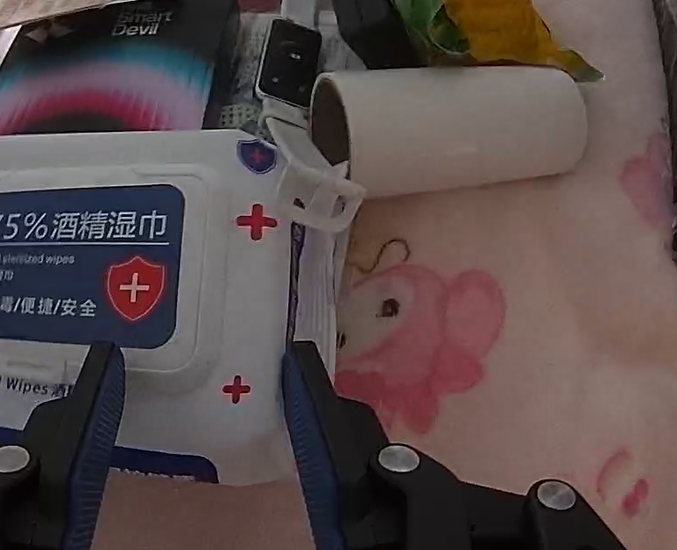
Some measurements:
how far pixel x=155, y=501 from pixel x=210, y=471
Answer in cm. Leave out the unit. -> 5.6
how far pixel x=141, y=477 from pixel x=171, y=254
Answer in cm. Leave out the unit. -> 8.0
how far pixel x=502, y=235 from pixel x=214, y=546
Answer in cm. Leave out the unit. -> 14.2
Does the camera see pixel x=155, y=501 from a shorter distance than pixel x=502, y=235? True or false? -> true
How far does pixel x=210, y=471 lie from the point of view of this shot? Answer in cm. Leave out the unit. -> 11.5
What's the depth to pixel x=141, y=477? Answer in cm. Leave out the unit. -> 15.8
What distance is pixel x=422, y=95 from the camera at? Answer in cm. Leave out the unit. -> 16.9
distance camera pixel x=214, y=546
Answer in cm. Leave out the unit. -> 15.0
